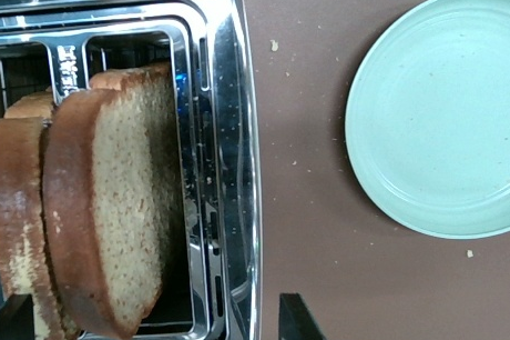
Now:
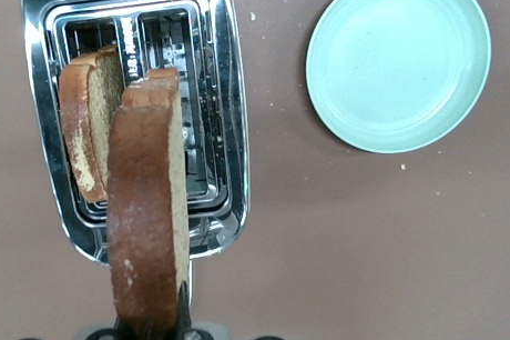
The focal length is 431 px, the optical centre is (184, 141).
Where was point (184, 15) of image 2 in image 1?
[164, 43]
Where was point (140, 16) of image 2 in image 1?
[90, 42]
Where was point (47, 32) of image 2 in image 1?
out of view
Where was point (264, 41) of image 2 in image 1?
[288, 79]
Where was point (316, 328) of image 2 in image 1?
out of view
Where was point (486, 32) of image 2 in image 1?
out of view
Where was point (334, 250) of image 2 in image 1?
out of view
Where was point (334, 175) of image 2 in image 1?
[375, 259]
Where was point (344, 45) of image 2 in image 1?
[397, 88]
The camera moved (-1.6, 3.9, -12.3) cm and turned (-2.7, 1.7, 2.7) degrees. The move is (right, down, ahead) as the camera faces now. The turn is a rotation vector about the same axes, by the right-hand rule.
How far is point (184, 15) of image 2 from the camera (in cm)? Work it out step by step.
In image 1: (164, 43)
Lens distortion: small
With the camera's turn undone = (164, 43) rotated by (2.7, -1.7, -2.7) degrees = (146, 23)
Shift in x = 146 − 184 = -38 px
Pixels from centre = 146 − 184 = -38 px
Depth = (focal length × move right − pixels from centre × move ahead) / shift = (431 × (-1.6) − (-38) × (-12.3)) / (-38) = (-689.6 − 467.4) / (-38) = -1157 / (-38) = 30.4 cm
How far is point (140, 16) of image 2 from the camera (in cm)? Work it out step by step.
In image 1: (90, 42)
Lens distortion: small
With the camera's turn undone = (90, 42) rotated by (2.7, -1.7, -2.7) degrees = (70, 25)
Shift in x = 70 − 140 = -70 px
Pixels from centre = 70 − 184 = -114 px
Depth = (focal length × move right − pixels from centre × move ahead) / shift = (431 × (-1.6) − (-114) × (-12.3)) / (-70) = (-689.6 − 1402.2) / (-70) = -2091.8 / (-70) = 29.9 cm
